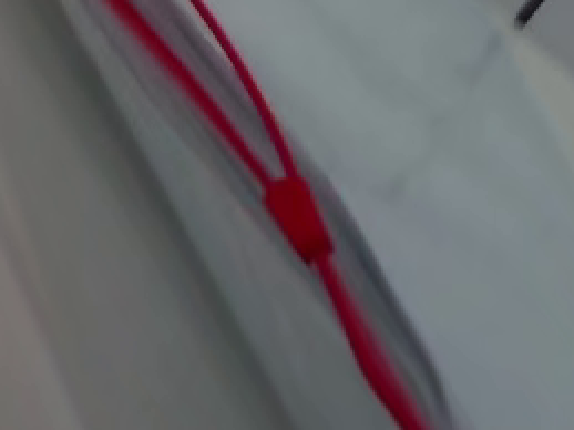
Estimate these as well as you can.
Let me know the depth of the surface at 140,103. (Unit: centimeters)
34.7
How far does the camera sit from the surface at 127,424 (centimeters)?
28.4
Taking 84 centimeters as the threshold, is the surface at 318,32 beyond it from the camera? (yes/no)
No.
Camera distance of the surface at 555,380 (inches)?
13.9
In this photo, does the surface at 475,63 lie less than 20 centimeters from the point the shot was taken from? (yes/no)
No.
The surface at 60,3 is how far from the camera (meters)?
0.357
